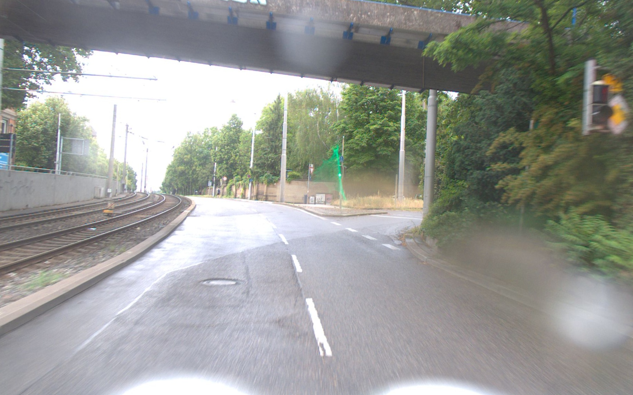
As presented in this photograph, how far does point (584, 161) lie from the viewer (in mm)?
8714

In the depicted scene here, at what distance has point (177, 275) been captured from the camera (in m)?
10.5

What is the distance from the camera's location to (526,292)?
8.33 metres

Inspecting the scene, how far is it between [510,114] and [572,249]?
14.6 feet

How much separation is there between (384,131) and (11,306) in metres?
54.7

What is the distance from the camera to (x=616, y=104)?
7.77m

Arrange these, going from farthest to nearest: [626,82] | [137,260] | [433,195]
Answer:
[433,195], [137,260], [626,82]

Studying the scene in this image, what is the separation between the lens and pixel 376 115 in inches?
2381

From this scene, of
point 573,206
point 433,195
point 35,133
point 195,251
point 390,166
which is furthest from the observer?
point 35,133

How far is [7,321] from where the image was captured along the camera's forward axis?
242 inches

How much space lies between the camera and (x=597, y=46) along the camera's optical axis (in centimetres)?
882

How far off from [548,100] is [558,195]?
191cm

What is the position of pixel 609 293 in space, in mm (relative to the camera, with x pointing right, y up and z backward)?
(3793, -1189, -7191)

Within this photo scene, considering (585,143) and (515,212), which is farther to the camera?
(515,212)

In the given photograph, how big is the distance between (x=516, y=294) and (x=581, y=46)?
13.3ft

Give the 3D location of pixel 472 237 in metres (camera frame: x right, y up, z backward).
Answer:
(3.51, -0.85, -12.51)

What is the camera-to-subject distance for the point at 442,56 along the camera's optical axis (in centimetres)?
1059

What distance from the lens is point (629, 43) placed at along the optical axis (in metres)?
7.96

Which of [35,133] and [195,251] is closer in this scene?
[195,251]

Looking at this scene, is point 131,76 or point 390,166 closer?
point 131,76

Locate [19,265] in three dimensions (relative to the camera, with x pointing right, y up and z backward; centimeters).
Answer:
(-593, -129, -1119)

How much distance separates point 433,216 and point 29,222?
50.5 ft

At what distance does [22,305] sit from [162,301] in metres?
1.84
